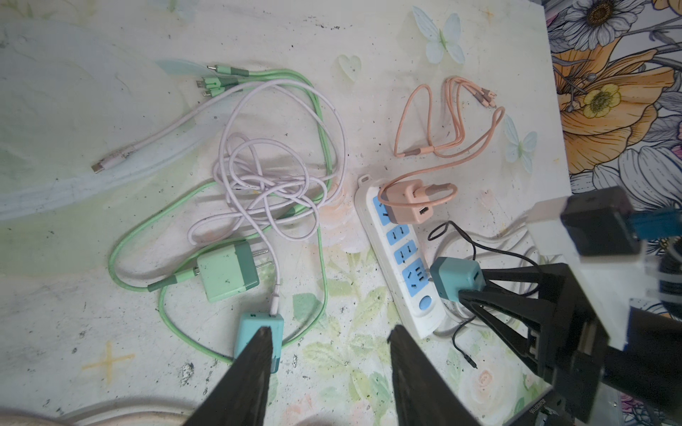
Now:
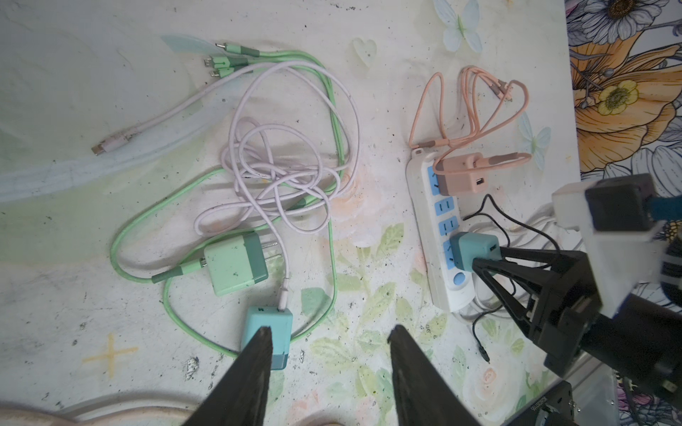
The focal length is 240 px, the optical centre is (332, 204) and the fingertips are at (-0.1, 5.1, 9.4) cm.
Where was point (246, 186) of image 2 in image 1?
[237, 197]
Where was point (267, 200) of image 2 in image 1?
[257, 210]
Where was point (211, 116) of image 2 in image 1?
[203, 133]
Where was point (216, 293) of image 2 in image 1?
[209, 300]
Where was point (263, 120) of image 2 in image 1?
[253, 134]
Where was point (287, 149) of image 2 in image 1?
[277, 161]
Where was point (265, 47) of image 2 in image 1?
[254, 66]
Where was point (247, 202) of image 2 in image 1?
[238, 212]
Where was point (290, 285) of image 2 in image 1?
[281, 291]
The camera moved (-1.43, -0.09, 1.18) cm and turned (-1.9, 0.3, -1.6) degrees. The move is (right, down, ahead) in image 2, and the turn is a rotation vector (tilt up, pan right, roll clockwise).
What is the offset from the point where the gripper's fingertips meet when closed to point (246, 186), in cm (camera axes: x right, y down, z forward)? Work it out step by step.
In image 1: (237, 197)
Lens distortion: small, but non-square pixels can throw off triangulation
Estimated depth ~ 21.1 cm
Right of the camera = (x - centre x) * depth / focal length = (246 - 332) * 21.1 / 240 = -7.6 cm
Down from the camera = (y - centre y) * depth / focal length = (186 - 204) * 21.1 / 240 = -1.6 cm
Offset = (right, down, depth) - fingertips = (-7.6, -1.6, 21.1) - (-0.1, 5.1, 9.4) = (-7.5, -6.7, 11.7) cm
Between the fingers? no
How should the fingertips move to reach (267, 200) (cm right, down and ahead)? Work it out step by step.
In image 1: (257, 210)
Lens distortion: small, but non-square pixels can throw off triangulation
Estimated depth ~ 23.4 cm
Right of the camera = (x - centre x) * depth / focal length = (267 - 332) * 23.4 / 240 = -6.3 cm
Down from the camera = (y - centre y) * depth / focal length = (200 - 204) * 23.4 / 240 = -0.4 cm
Offset = (right, down, depth) - fingertips = (-6.3, -0.4, 23.4) - (-0.1, 5.1, 9.4) = (-6.2, -5.5, 14.0) cm
Between the fingers? no
